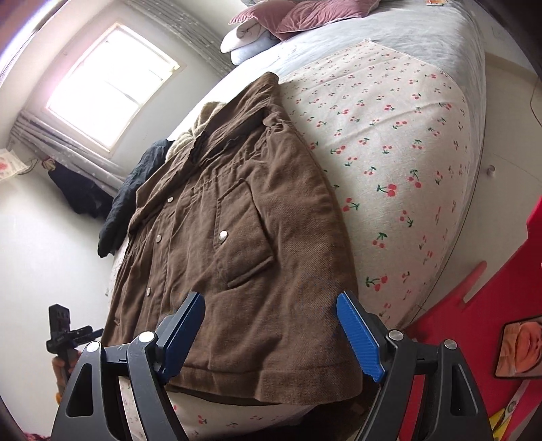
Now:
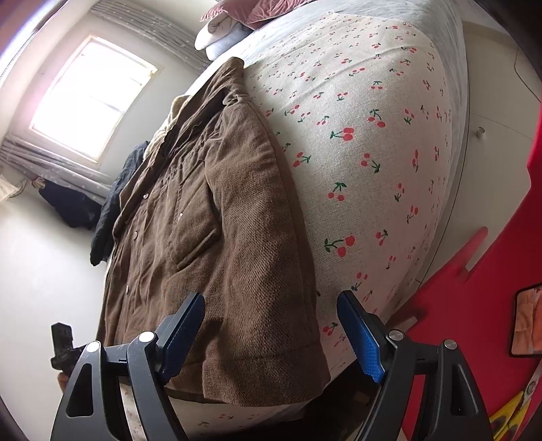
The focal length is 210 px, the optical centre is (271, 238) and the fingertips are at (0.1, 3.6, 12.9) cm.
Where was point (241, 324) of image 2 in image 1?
[305, 342]
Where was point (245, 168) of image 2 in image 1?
[306, 208]
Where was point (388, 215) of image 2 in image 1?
[412, 260]
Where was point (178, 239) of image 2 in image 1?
[229, 259]
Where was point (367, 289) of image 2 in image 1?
[388, 315]
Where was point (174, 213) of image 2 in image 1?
[215, 229]
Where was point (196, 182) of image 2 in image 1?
[240, 202]
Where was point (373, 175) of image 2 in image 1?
[407, 229]
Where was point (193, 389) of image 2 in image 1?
[243, 394]
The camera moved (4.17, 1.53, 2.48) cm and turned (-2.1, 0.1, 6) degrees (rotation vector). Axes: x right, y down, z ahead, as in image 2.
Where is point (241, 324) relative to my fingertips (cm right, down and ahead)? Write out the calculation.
In image 1: (305, 342)
Lens distortion: too large to triangulate
Depth ≈ 9.3 cm
Right of the camera ≈ -1.4 cm
Down from the camera ≈ 4.1 cm
Offset = (right, down, depth) − fingertips = (-1.4, 4.1, 9.3) − (0.1, 3.6, 12.9) = (-1.5, 0.5, -3.6) cm
Between the fingers? maybe
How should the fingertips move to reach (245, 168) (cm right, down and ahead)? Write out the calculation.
In image 1: (306, 208)
Lens distortion: small
Without the rotation = (306, 208) rotated by (2.1, -0.1, -6) degrees = (302, 197)
Disparity in x = 302 − 245 = 57 px
Pixels from centre = 302 − 271 = 31 px
Depth = (focal length × move right − pixels from centre × move ahead) / disparity = (210 × 4.17 − 31 × 2.48) / 57 = (875.7 − 76.88) / 57 = 798.82 / 57 = 14.0 cm
Right of the camera ≈ -1.8 cm
Down from the camera ≈ -4.9 cm
Offset = (right, down, depth) − fingertips = (-1.8, -4.9, 14.0) − (0.1, 3.6, 12.9) = (-1.9, -8.5, 1.1) cm
Between the fingers? no
